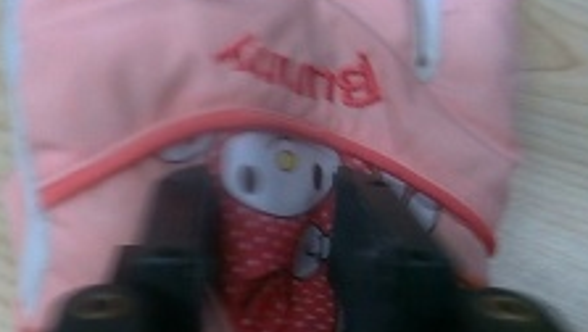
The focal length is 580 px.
Camera-to-surface at (262, 148) range in mm? No need to be exact.
98 mm.
Now find how far the surface at (262, 148) is from the surface at (251, 130). Measure in mm. No need to be exact.
4 mm.
How much distance separates the camera from the surface at (330, 293) in mm? No need to be exact.
95 mm.
Check whether the distance from the camera to the surface at (251, 130) exceeds 200 mm. True or false?
False.
What's the distance to the surface at (412, 11) from the camera position in mm? No need to be exact.
115 mm.
What's the camera's distance to the surface at (454, 83) in mm? No need to be exact.
110 mm.
